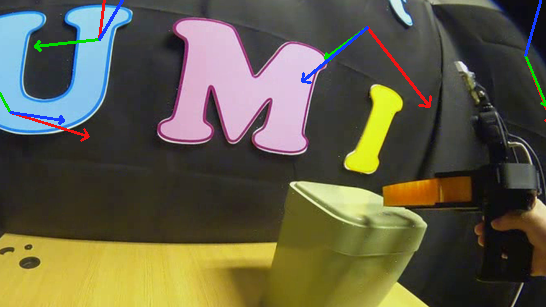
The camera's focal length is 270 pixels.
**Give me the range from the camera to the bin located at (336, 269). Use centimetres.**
30.4

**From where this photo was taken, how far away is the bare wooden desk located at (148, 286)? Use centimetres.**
40.7

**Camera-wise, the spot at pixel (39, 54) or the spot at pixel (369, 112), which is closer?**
spot at pixel (39, 54)

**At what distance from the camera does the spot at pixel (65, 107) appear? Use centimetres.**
36.7

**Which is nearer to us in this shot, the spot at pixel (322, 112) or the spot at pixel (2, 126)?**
spot at pixel (2, 126)

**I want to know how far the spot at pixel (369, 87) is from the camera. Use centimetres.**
66.7

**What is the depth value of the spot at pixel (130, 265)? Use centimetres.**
45.3

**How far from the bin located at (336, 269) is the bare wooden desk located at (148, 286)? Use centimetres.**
36.4

